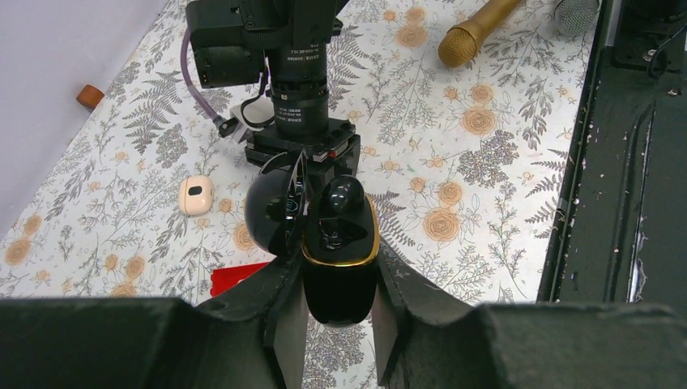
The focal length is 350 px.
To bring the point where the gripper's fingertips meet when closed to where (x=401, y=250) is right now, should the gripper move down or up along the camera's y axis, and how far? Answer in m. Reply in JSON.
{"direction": "down", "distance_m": 0.041}

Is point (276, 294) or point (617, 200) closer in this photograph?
point (276, 294)

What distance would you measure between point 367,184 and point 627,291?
0.291 m

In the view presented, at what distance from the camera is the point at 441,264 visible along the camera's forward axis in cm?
38.6

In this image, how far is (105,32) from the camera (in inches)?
23.01

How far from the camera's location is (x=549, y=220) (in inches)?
15.04

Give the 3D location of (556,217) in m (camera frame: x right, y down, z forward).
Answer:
(0.233, 0.021, 0.382)

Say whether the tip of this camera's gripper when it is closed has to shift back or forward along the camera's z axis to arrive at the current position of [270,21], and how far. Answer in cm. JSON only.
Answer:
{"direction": "forward", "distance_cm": 12.9}

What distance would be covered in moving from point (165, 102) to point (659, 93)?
675 millimetres

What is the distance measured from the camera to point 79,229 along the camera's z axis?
0.493 m

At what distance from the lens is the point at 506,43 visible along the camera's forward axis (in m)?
0.476

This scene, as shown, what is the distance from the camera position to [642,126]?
1.305 ft

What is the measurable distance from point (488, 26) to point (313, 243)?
46.1 centimetres

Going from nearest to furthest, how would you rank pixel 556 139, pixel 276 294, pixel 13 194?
pixel 276 294
pixel 556 139
pixel 13 194

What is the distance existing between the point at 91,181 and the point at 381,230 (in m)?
0.445

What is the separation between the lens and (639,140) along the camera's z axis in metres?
0.393

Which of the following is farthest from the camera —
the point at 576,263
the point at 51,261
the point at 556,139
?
the point at 51,261

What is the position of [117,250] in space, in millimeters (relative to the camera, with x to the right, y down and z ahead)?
(-310, 71, 469)

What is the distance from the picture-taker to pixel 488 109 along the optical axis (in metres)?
0.444

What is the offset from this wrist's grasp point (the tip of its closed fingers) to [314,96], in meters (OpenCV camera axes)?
(-0.027, -0.117, 0.185)

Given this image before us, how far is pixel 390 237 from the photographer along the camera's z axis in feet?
1.337

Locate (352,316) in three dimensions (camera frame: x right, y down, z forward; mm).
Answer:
(2, 41, 119)

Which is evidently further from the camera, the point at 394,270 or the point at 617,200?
the point at 617,200

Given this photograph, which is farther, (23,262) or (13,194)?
(13,194)

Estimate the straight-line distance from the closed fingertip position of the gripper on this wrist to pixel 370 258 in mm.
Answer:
42

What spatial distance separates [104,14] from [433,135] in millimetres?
577

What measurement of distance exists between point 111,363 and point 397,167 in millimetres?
421
